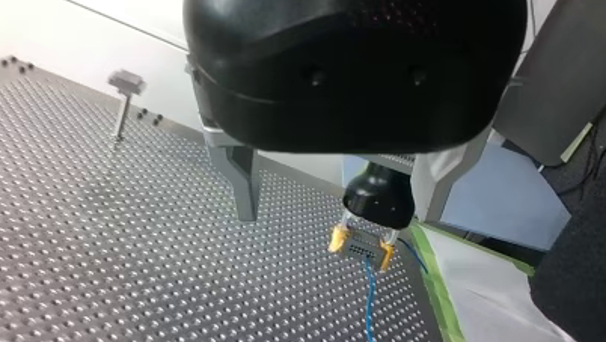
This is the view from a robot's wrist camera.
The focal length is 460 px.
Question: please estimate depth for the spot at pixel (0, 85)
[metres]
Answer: 0.740

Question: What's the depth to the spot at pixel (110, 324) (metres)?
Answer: 0.434

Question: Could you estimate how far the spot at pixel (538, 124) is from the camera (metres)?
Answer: 1.407

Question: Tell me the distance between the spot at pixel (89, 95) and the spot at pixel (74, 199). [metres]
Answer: 0.336

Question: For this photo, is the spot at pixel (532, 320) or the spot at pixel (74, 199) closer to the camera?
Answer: spot at pixel (74, 199)

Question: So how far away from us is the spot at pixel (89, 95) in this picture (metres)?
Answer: 0.841

